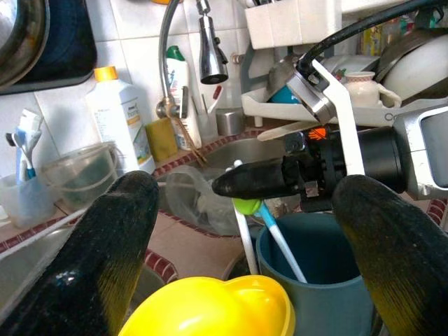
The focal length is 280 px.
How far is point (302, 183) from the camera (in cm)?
19.7
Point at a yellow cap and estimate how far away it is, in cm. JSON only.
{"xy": [108, 73], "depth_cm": 51.1}
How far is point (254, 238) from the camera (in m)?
0.252
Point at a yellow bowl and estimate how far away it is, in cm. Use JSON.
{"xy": [250, 304], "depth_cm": 19.0}
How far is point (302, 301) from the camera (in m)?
0.193
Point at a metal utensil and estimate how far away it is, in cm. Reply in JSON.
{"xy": [24, 17], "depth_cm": 39.4}
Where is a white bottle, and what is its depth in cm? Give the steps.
Location: (114, 101)
Endpoints: (97, 128), (140, 116)
Span in the image = sqrt((140 - 97)**2 + (128 - 116)**2) = 45 px
Physical span ~ 8.4 cm
Distance = focal length * physical span / span in the image = 280 * 8.4 / 45 = 52.3 cm
